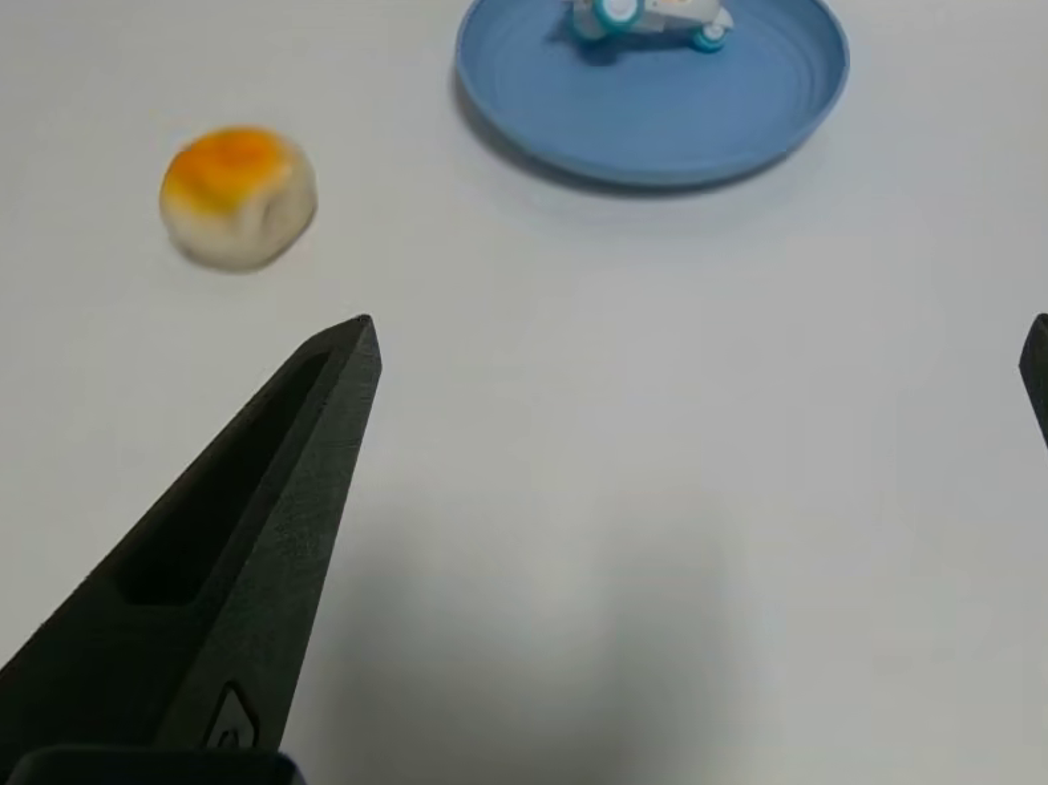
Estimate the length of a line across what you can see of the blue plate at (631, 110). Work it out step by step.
True size: about 19.7 cm
Opposite edges: (457, 66), (846, 73)
Apparent size = sqrt((846 - 457)^2 + (73 - 66)^2) = 389 px
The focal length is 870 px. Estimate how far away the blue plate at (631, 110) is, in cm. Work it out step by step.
Depth = focal length * true size / apparent size = 870 * 19.7 / 389 = 44.1 cm
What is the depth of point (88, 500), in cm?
31.0
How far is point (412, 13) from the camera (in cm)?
50.0
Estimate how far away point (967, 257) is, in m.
0.394
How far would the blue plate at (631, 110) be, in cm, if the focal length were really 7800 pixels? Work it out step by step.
Depth = focal length * true size / apparent size = 7800 * 19.7 / 389 = 395.0 cm
